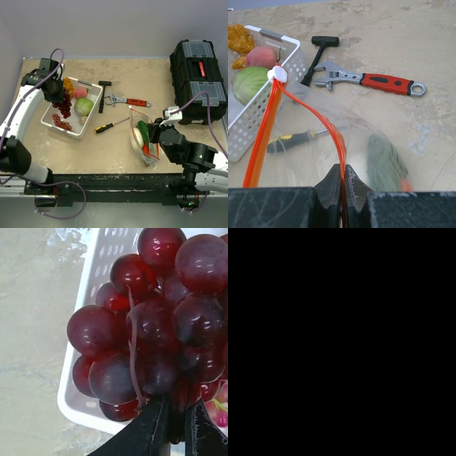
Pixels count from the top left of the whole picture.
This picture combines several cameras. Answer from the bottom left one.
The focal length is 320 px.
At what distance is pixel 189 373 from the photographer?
0.399 feet

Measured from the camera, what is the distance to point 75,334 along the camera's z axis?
13.7 centimetres

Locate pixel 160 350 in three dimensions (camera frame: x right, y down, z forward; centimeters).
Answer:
(1.8, 0.3, 12.2)

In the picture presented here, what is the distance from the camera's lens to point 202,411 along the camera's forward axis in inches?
4.31

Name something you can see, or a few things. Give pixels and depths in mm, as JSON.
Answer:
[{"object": "grapes", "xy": [182, 321], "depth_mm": 112}]

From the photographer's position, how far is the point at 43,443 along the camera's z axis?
0.396 meters

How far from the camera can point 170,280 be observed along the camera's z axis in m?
0.125

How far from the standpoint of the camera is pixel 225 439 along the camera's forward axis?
0.084 metres

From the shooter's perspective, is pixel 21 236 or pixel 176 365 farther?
pixel 21 236

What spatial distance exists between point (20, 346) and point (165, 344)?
0.262 metres

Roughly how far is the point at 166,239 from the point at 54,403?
0.281 m

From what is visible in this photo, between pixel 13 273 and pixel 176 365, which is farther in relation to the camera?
pixel 13 273

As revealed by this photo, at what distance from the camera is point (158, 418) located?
105mm

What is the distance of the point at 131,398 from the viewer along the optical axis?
0.127m

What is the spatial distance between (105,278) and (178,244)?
0.135m

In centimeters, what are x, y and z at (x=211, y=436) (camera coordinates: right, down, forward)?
(2.7, 2.7, 8.7)

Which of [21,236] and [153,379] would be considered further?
[21,236]
